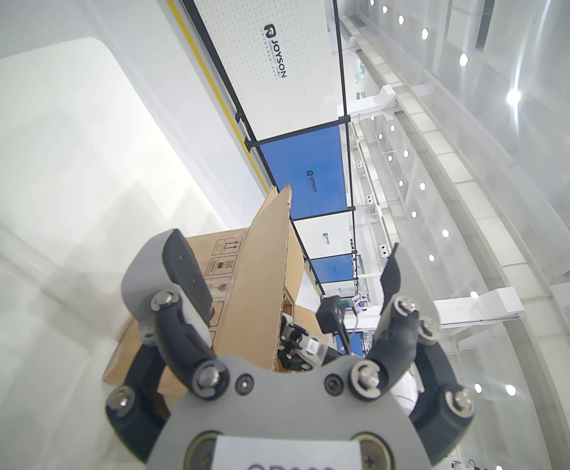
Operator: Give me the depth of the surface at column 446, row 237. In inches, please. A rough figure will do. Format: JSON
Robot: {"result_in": 223}
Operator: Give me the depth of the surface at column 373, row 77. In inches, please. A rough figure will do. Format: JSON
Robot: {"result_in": 269}
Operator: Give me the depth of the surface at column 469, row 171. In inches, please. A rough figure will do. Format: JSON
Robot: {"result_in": 206}
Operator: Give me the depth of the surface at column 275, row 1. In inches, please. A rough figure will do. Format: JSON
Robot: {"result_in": 59}
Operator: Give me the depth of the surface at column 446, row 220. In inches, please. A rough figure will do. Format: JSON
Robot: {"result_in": 222}
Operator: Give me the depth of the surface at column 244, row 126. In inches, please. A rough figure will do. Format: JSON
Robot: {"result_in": 95}
